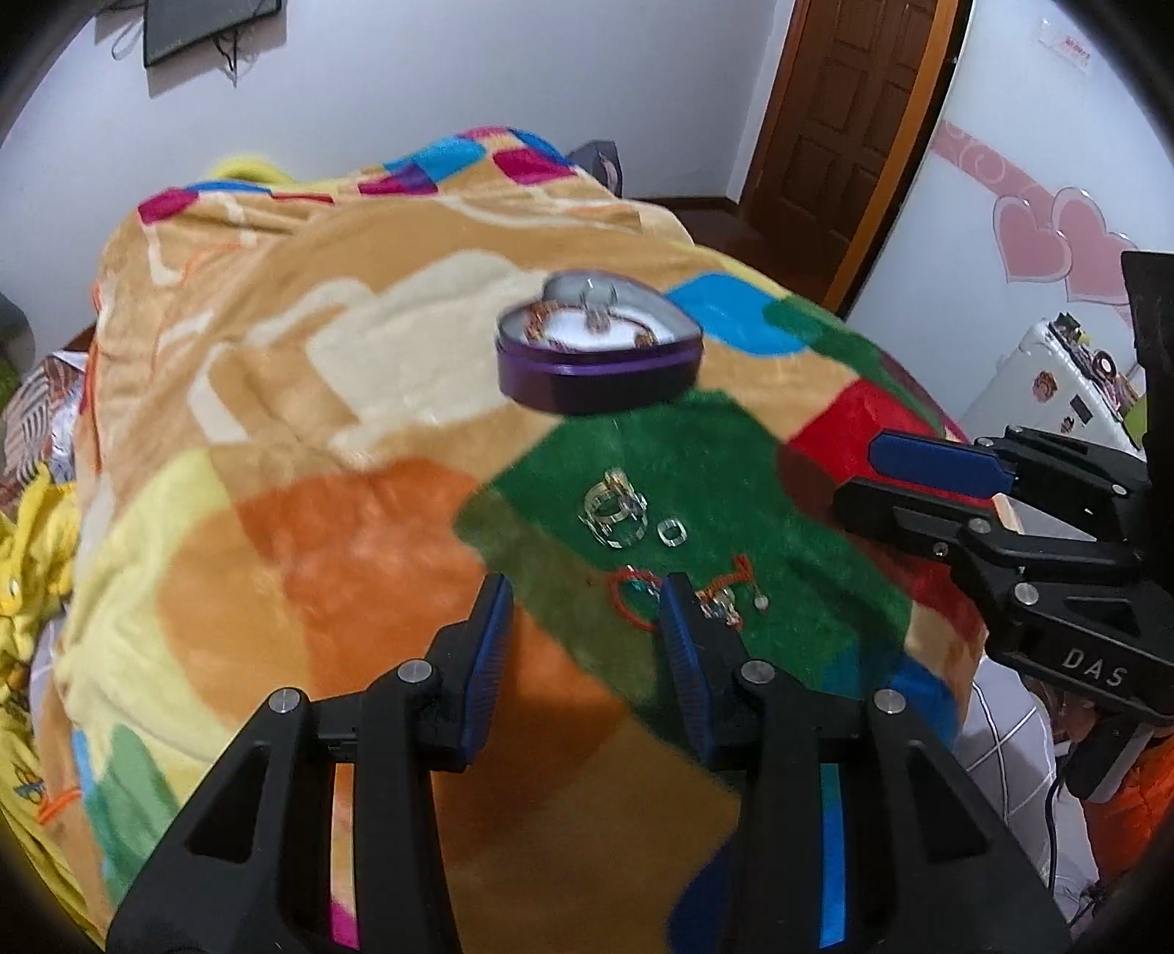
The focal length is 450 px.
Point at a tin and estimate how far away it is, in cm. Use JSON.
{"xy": [598, 367], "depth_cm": 19.8}
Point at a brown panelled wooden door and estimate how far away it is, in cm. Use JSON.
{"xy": [844, 125], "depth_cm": 117.9}
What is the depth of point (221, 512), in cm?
12.8
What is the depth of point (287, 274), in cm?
25.1
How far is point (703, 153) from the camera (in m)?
1.618
